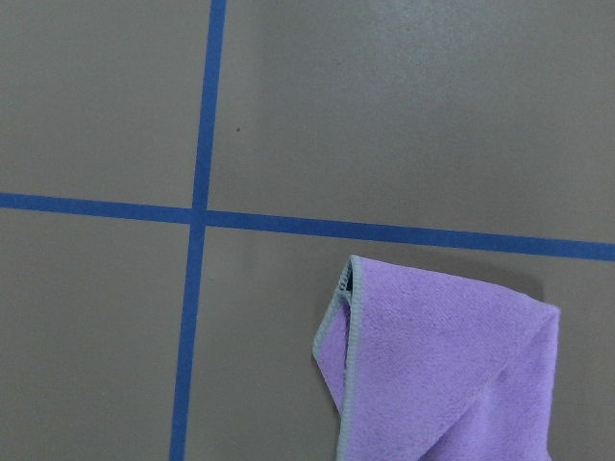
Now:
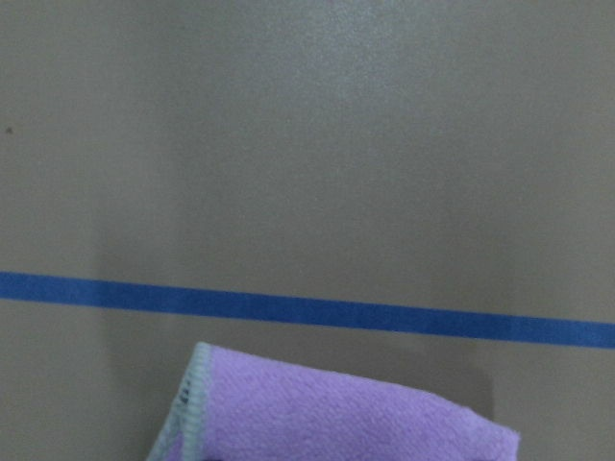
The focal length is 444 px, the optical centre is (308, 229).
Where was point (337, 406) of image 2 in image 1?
[441, 287]
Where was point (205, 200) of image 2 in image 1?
[351, 169]
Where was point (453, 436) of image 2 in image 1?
[515, 306]
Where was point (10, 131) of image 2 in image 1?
[238, 130]
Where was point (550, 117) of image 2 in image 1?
[581, 106]
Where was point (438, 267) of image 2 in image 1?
[505, 208]
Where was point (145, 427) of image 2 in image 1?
[316, 310]
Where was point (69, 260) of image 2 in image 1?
[270, 208]
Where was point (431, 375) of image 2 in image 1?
[501, 279]
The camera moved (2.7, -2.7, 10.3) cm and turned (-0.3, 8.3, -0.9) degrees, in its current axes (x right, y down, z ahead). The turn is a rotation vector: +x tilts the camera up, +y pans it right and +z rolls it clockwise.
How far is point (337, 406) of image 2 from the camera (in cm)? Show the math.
In image 1: (441, 287)
Lens distortion: small
Corrected for the turn = (441, 287) rotated by (0.3, -8.3, 0.9) degrees = (372, 284)
Shift in y = 284 - 406 = -122 px
Pixels from centre = 284 - 229 = 55 px
Depth = (focal length * move down - pixels from centre * move ahead) / shift = (444 * (-2.7) - 55 * 10.3) / (-122) = (-1198.8 - 566.5) / (-122) = -1765.3 / (-122) = 14.5 cm
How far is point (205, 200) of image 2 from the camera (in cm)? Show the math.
In image 1: (351, 169)
Lens distortion: small
Corrected for the turn = (351, 169) rotated by (0.3, -8.3, 0.9) degrees = (287, 167)
Shift in x = 287 - 205 = 82 px
Pixels from centre = 287 - 308 = -21 px
Depth = (focal length * move right - pixels from centre * move ahead) / shift = (444 * 2.7 - (-21) * 10.3) / 82 = (1198.8 - (-216.3)) / 82 = 1415.1 / 82 = 17.3 cm
